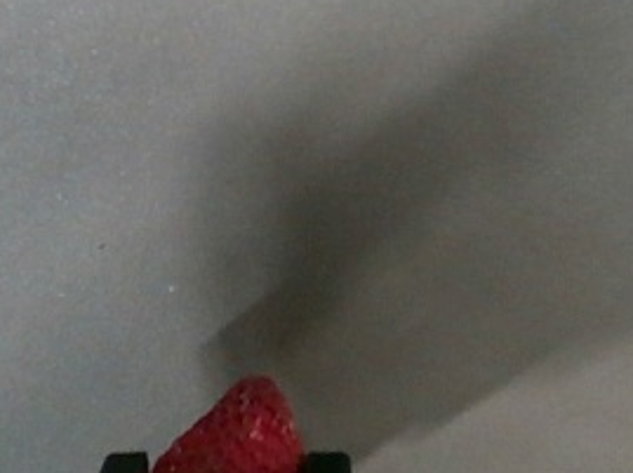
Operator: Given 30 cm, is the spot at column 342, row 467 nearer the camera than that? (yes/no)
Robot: yes
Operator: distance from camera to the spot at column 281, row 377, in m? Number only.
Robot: 0.175
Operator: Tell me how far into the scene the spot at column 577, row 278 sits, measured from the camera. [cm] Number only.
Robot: 16.3
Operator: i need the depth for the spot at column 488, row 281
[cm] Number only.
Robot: 16.4
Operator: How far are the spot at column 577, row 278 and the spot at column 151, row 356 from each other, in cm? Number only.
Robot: 8.0
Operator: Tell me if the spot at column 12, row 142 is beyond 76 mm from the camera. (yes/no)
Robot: yes
